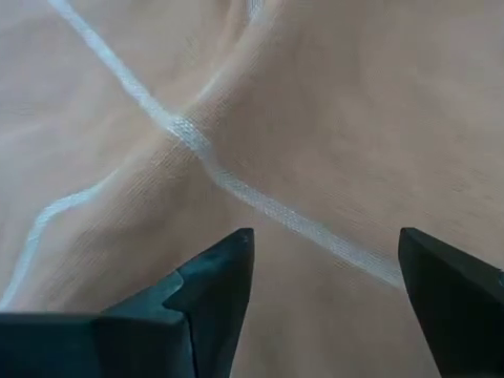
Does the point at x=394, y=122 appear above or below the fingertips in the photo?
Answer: above
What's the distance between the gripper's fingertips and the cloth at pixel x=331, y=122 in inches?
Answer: roughly 2.3 inches
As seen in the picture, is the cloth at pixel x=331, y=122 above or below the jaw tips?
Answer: above
